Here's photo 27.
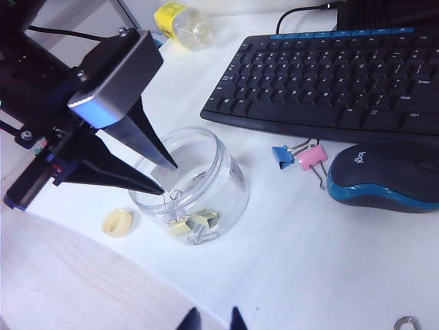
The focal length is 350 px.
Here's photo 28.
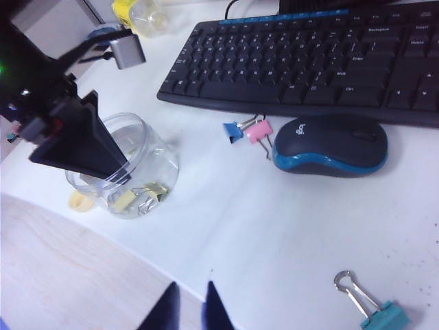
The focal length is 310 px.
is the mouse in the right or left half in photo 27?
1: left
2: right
2

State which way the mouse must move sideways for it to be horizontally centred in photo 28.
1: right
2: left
2

